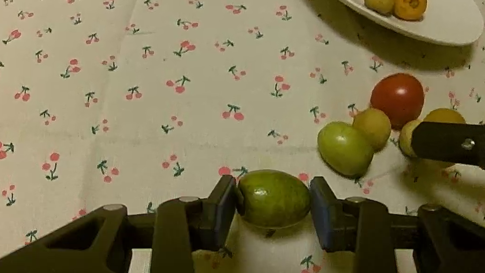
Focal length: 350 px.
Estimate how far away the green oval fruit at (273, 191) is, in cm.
14.9
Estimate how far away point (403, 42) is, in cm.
31.0
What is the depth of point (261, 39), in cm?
27.8
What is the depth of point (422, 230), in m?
0.086
